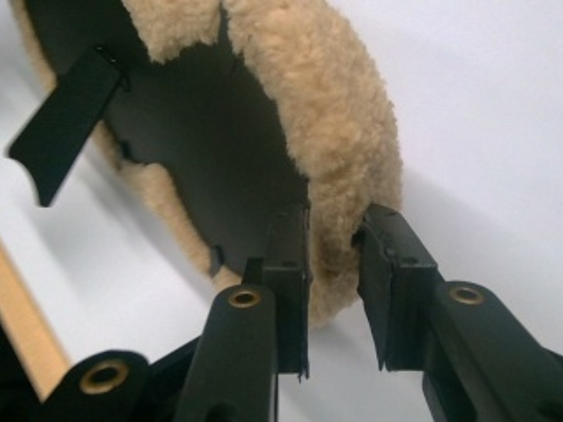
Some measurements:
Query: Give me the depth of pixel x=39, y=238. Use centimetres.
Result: 22.1 cm
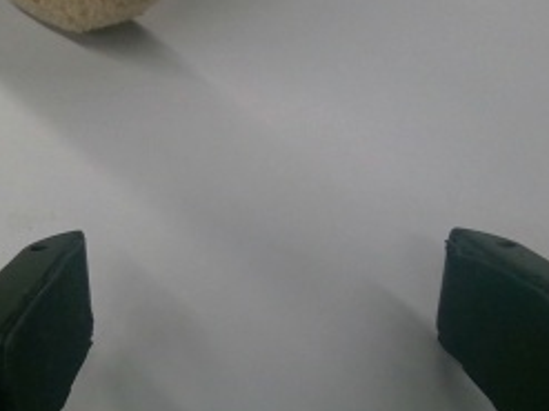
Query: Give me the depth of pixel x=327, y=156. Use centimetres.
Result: 14.5 cm
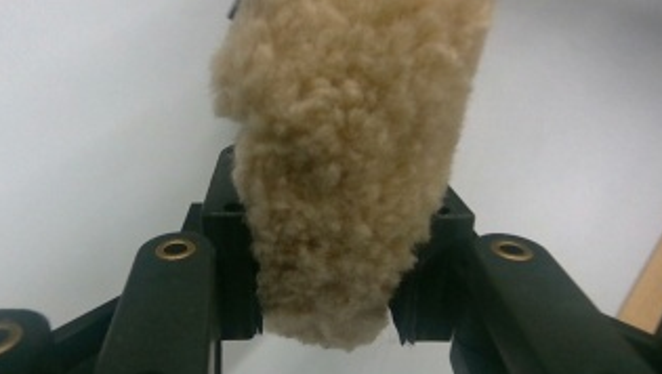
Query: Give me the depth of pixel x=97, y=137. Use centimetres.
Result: 19.8 cm
